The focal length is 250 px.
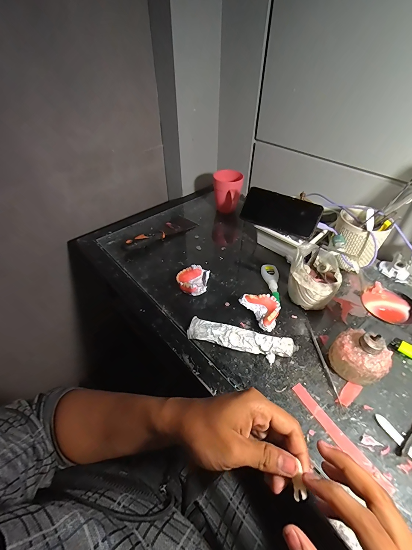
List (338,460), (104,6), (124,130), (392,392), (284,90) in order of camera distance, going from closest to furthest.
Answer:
(338,460) → (392,392) → (104,6) → (284,90) → (124,130)

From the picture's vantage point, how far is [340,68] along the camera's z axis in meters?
0.522

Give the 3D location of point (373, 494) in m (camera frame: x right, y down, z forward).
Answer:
(0.140, 0.183, 0.210)

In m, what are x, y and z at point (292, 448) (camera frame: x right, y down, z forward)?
(0.084, 0.167, 0.242)

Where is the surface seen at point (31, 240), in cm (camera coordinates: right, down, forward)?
(-43.9, -8.6, 63.5)

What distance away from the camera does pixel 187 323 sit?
1.491 ft

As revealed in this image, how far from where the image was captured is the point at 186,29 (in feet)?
1.806

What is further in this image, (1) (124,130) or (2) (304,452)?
(1) (124,130)

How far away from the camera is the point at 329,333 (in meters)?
0.439

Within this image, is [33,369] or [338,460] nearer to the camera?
[338,460]

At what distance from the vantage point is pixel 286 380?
15.03 inches

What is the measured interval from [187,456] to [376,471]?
0.239m

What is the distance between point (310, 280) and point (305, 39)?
50.8 centimetres

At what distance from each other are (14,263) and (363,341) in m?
0.779

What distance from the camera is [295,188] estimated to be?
2.271 ft

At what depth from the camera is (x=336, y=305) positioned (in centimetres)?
48.3

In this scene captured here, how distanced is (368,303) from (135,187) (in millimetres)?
651

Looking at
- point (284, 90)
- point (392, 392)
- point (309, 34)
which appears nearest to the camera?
point (392, 392)

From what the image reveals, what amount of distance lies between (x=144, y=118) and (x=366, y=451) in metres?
0.825

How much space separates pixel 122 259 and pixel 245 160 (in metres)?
0.450

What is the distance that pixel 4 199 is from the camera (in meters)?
0.514

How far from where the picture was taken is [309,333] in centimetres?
44.0

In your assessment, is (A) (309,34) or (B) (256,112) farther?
(B) (256,112)
